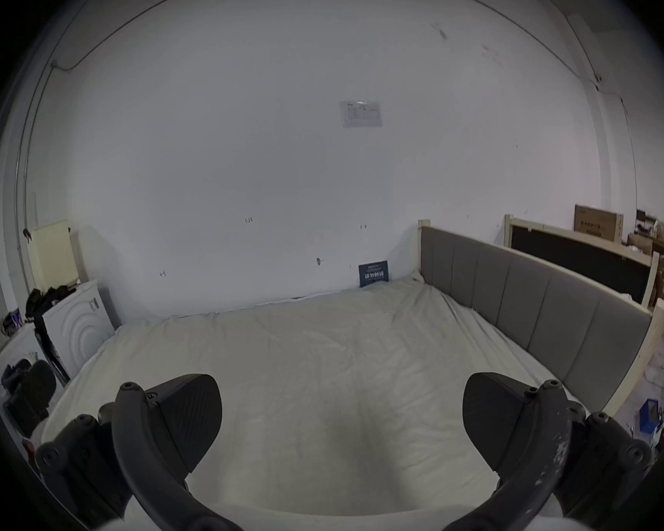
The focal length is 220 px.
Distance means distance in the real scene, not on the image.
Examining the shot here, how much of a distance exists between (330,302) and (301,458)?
781 millimetres

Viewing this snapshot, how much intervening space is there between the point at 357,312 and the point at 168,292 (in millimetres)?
1171

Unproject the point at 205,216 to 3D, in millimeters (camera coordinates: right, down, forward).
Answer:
(-699, -271, 1055)

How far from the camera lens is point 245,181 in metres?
1.04

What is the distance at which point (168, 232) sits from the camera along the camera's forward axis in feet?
3.42

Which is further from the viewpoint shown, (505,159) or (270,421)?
(505,159)

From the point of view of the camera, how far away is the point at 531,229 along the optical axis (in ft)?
3.52

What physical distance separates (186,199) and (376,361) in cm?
122.5

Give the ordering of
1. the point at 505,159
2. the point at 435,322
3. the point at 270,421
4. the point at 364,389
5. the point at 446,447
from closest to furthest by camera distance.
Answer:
the point at 446,447, the point at 270,421, the point at 364,389, the point at 435,322, the point at 505,159

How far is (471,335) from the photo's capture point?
614 millimetres

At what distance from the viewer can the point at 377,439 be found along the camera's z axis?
38.6cm

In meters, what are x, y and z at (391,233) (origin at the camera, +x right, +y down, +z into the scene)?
(0.343, -0.186, 1.216)

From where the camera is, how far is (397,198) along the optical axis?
116.2 centimetres

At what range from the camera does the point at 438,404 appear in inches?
17.04

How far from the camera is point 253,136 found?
38.32 inches

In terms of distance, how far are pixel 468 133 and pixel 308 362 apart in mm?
1592

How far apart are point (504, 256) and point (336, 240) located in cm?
83.0

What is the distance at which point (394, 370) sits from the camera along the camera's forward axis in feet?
1.90

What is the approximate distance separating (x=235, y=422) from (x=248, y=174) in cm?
107.7

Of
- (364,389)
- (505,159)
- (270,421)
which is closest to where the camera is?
(270,421)

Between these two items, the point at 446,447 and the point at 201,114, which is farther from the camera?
the point at 201,114

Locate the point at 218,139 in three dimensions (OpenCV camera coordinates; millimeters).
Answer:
(-618, -676, 946)

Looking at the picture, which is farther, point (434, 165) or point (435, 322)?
point (434, 165)
